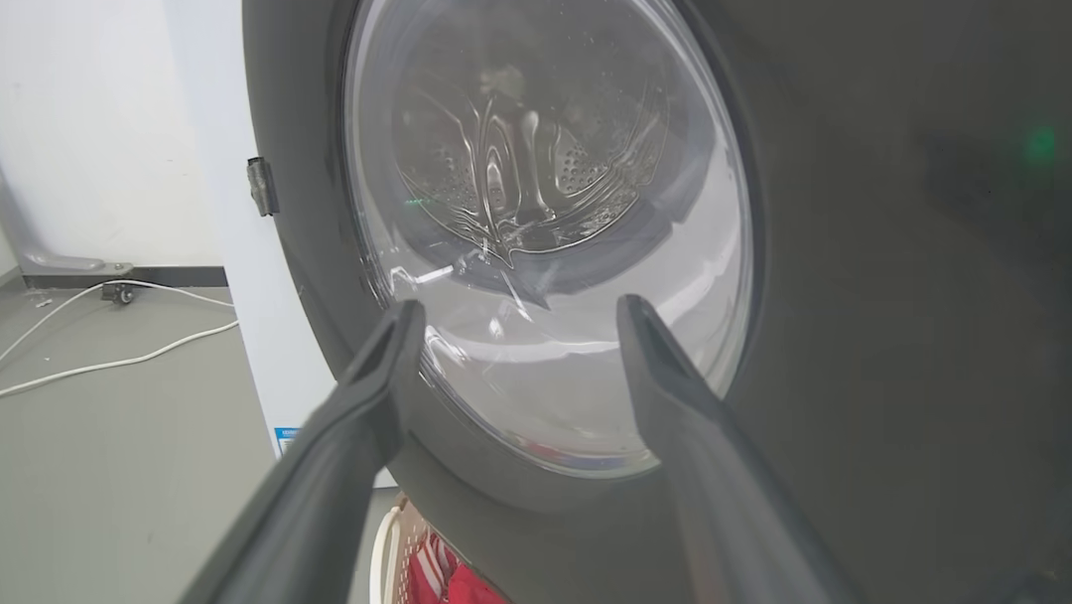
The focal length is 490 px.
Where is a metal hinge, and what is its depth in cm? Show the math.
Position in the image: (256, 167)
Endpoints: (256, 157), (267, 215)
Apparent span = √((267 - 256)² + (215 - 157)²) = 59 px
True span ≈ 4.7 cm
Depth = focal length × true span / apparent span = 490 × 4.7 / 59 = 39.0 cm
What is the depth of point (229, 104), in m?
0.389
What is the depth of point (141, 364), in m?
0.870
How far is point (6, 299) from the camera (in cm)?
97.1
